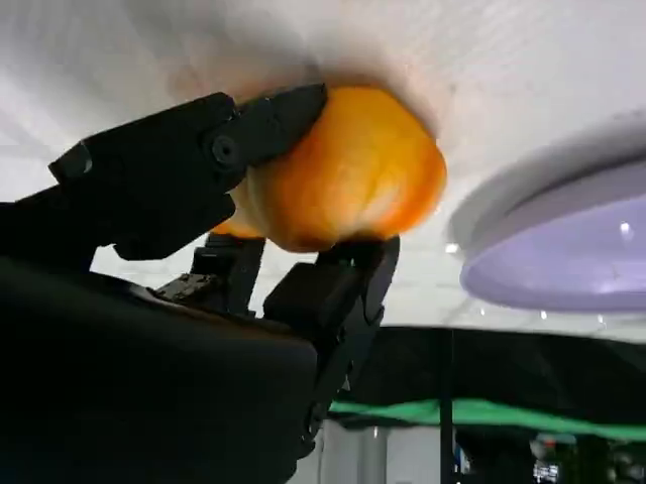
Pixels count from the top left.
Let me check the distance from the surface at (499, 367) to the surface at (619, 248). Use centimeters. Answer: 65.1cm
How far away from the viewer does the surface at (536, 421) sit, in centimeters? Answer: 84.8cm
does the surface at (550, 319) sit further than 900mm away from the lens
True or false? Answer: False
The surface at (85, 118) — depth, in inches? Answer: 6.4in
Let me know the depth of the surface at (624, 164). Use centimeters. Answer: 16.0cm
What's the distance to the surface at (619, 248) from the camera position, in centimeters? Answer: 23.2cm
